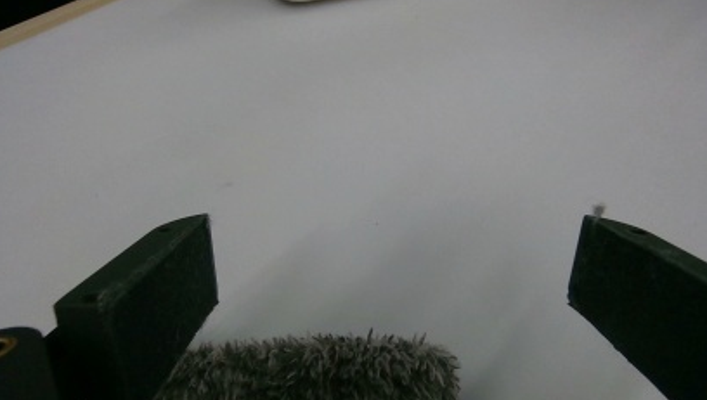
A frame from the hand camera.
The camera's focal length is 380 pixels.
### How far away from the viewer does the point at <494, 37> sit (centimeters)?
The depth is 25.1 cm.

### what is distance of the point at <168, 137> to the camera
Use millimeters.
225 mm from the camera.

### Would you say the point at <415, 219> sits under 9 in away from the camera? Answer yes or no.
Yes

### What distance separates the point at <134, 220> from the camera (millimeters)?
192 mm or so.

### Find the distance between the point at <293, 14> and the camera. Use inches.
About 11.5 in.

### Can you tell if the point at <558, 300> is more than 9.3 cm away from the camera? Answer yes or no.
Yes

